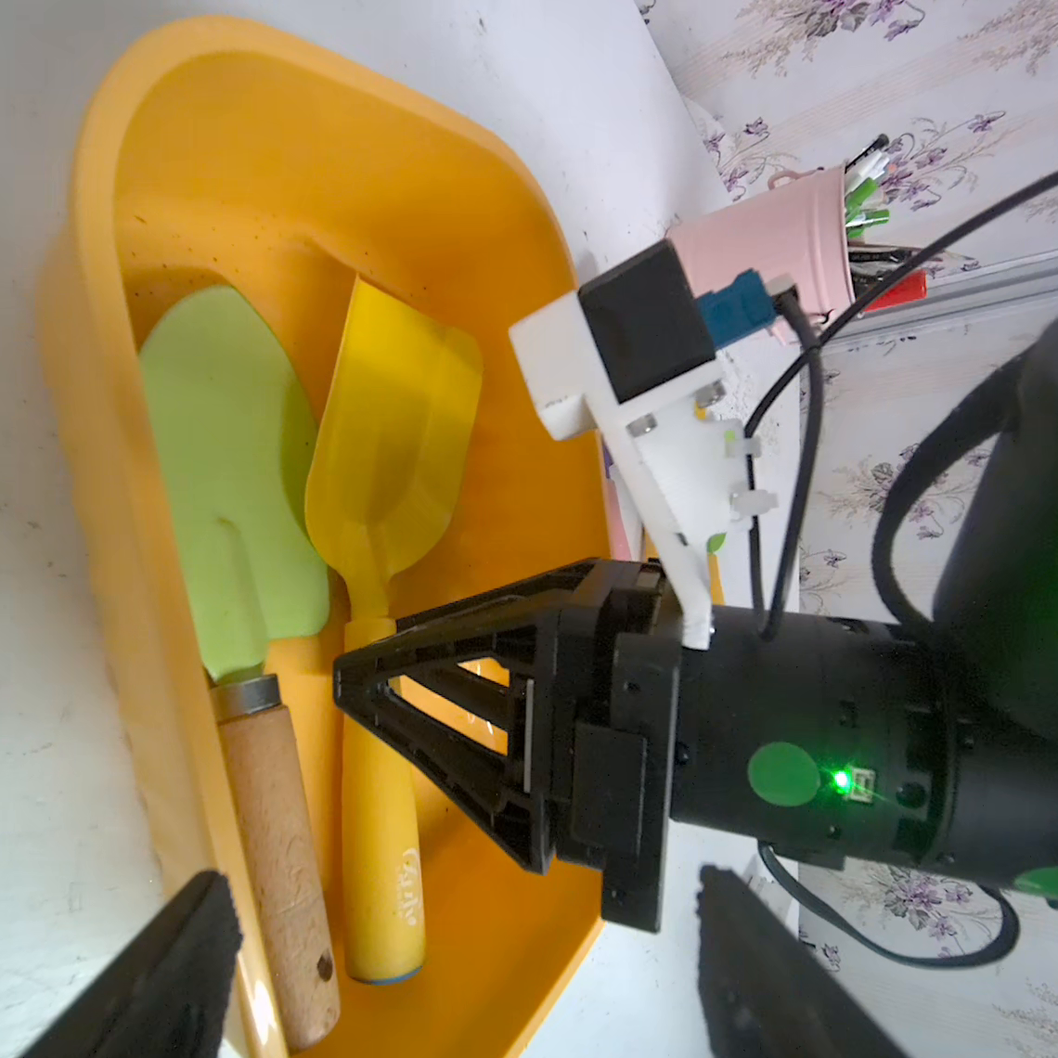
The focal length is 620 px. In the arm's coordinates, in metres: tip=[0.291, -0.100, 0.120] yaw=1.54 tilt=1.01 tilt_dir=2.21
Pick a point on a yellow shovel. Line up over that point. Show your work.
Yellow shovel: at (393, 434)
Where the gripper would land: (158, 780)
Gap right in the picture ≈ 0.070 m
Gap up in the picture ≈ 0.098 m
Picture right, in the arm's axes = (cos(yaw), sin(yaw)) = (cos(1.54), sin(1.54)) = (0.031, 1.000)
Picture up, in the arm's axes = (-sin(yaw), cos(yaw)) = (-1.000, 0.031)
Move = gap right × picture right + gap up × picture up = 0.070 × (0.031, 1.000) + 0.098 × (-1.000, 0.031) = (-0.096, 0.073) m
Target = tip + move = (0.291, -0.100) + (-0.096, 0.073) = (0.195, -0.027) m
Distance to move = √((-0.096)² + 0.073²) = 0.121 m
Already lined up (within 0.02 m)? 0.121 ≥ 0.02, so no
